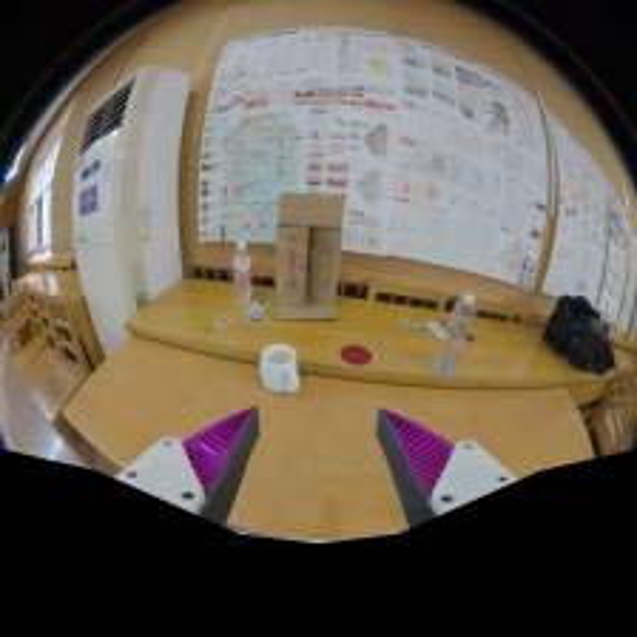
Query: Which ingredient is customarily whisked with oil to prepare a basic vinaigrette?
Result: Vinegar
Query: Which of the two, the white mug @ <280, 368> or the spot @ <311, 254>, is further from the camera?
Result: Probably the spot @ <311, 254>.
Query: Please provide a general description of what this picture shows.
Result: A gripper with purple-ridged fingers faces wooden tabletops holding a white mug, plastic bottles, a cardboard box and a black item, with large printed posters on the wall and a tall white air conditioner at the left.
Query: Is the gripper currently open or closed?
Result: It is open
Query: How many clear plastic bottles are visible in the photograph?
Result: Two bottles
Query: Does the camera see the spot at <288, 305> from a shorter distance than the small red disc @ <356, 356>?
Result: No.
Query: Depth reading at the wooden table @ <314, 456> in inches?
Result: Approximately 17.7 inches.
